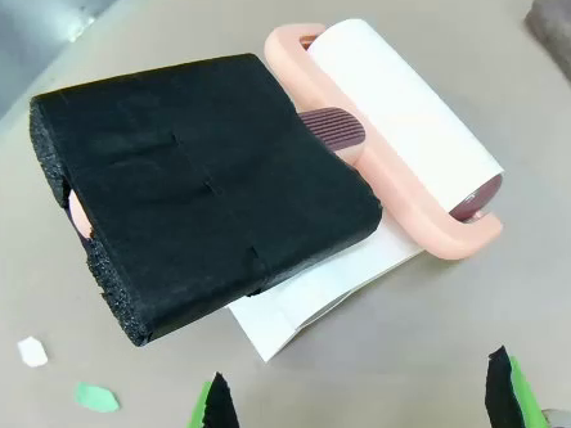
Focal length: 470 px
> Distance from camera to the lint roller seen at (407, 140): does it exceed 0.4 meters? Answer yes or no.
no
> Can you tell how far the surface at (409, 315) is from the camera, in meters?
approx. 0.228 meters
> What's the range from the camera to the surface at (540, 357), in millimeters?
approx. 206 millimeters
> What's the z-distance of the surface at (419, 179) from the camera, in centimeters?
approx. 17.8 centimeters
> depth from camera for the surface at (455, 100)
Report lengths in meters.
approx. 0.241 meters
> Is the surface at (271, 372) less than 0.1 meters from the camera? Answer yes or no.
no
